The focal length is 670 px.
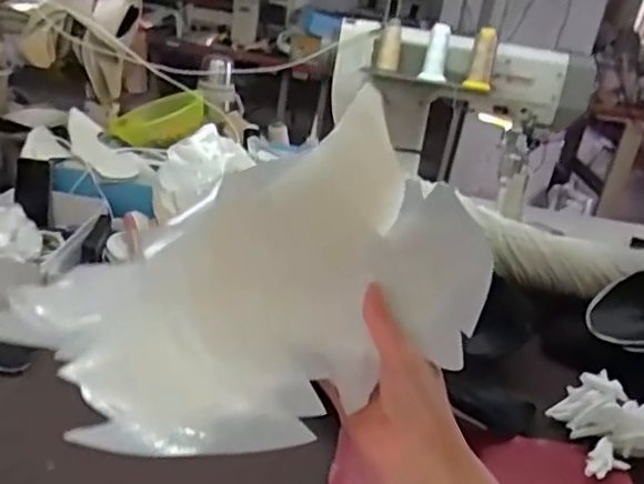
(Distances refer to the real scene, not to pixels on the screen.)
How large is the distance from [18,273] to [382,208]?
90.3cm

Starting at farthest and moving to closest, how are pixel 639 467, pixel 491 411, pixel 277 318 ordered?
pixel 491 411
pixel 639 467
pixel 277 318

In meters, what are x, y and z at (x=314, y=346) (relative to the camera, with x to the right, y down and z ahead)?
(-0.005, 0.069, 0.441)

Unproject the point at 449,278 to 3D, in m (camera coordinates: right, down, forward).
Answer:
(0.089, 0.025, 0.469)

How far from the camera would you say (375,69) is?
1.49 metres

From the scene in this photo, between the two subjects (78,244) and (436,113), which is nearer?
(78,244)

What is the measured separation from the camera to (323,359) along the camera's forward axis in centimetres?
43.5

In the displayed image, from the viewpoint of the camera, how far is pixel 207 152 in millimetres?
1312

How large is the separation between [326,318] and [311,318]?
11 mm

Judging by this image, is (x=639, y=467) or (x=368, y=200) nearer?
(x=368, y=200)

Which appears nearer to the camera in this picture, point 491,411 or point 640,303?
point 491,411

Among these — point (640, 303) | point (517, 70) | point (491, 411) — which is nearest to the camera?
point (491, 411)

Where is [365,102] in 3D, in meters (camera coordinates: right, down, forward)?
(0.033, -0.105, 0.504)

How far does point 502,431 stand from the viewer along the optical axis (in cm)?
105.5

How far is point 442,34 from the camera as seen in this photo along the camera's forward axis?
144.0 centimetres

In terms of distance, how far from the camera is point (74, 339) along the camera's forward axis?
0.47m

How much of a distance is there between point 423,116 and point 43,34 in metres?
0.89

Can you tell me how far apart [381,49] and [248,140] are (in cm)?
39.8

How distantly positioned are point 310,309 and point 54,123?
4.481 feet

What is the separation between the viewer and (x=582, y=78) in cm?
153.7

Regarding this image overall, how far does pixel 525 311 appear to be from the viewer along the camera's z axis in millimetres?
1182

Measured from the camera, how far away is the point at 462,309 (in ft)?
1.48

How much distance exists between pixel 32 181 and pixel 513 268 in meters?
1.02
